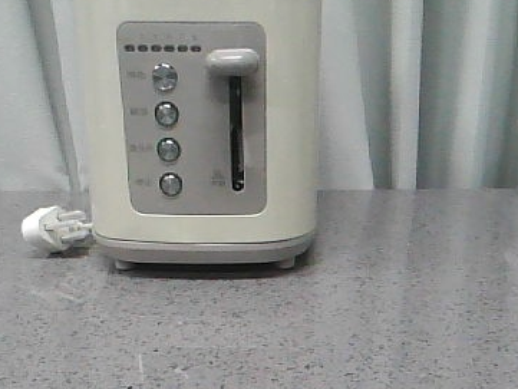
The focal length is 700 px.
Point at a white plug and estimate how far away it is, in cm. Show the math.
Pixel: (52, 228)
Edge pixels: (44, 207), (68, 249)
Apparent size = √((68 - 44)² + (249 - 207)²) = 48 px
Physical size ≈ 3.3 cm
Distance from the camera = focal length · physical size / apparent size = 700 · 3.3 / 48 = 48.1 cm
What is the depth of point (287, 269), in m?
0.47
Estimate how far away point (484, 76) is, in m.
0.67
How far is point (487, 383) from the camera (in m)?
0.33
